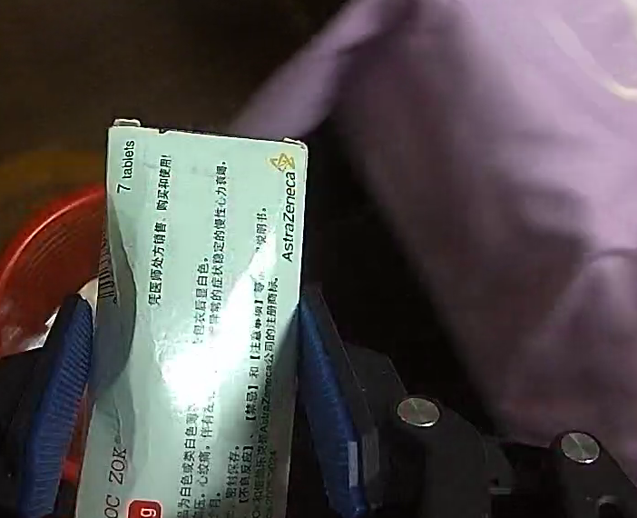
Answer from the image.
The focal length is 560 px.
deeper object, the white medicine box at (202, 367) vs the purple cloth at (602, 173) ... The purple cloth
depth at pixel (443, 440) ... 9.2cm
range the white medicine box at (202, 367) to the red bin at (27, 273) ... 26.4cm
distance the purple cloth at (602, 173) to pixel (44, 405) ... 23.4cm
straight-line distance pixel (87, 15) to pixel (315, 386) ... 103.9cm
